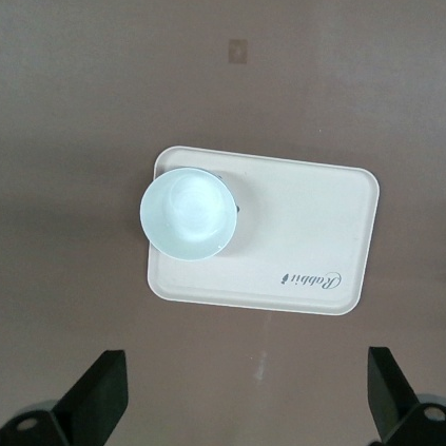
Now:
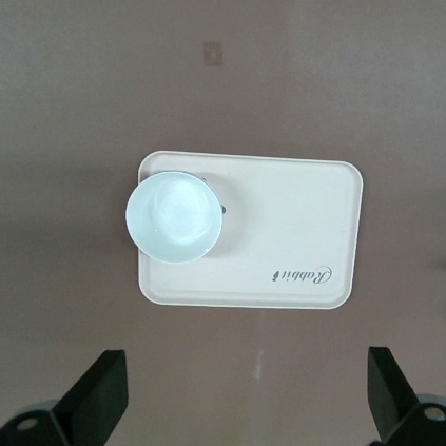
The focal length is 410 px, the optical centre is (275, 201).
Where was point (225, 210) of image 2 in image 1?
[239, 209]
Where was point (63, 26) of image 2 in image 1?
[88, 14]
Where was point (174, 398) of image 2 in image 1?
[174, 394]
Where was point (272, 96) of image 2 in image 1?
[294, 98]
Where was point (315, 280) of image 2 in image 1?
[324, 286]
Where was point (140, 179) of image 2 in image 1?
[156, 174]
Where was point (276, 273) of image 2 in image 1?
[286, 276]
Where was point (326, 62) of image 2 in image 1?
[351, 67]
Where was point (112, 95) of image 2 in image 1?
[133, 86]
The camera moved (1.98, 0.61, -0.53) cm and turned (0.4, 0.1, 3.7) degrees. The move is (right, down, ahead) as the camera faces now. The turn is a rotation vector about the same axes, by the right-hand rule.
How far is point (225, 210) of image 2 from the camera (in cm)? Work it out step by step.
Same point in image 1: (239, 209)
Lens distortion: small
Without the rotation = (239, 209) rotated by (-0.4, -0.1, -3.7) degrees = (239, 214)
Disparity in x = 239 − 225 = 14 px
Pixels from centre = 239 − 275 = -36 px
Depth = (focal length × move right − pixels from centre × move ahead) ÷ disparity = (410 × 1.98 − (-36) × (-0.53)) ÷ 14 = (811.8 − 19.08) ÷ 14 = 792.72 ÷ 14 = 56.6 cm
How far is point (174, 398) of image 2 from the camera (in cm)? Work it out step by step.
Same point in image 1: (174, 394)
Lens distortion: small
Without the rotation = (174, 394) rotated by (-0.4, -0.1, -3.7) degrees = (186, 404)
Disparity in x = 186 − 174 = 12 px
Pixels from centre = 186 − 275 = -89 px
Depth = (focal length × move right − pixels from centre × move ahead) ÷ disparity = (410 × 1.98 − (-89) × (-0.53)) ÷ 12 = (811.8 − 47.17) ÷ 12 = 764.63 ÷ 12 = 63.7 cm
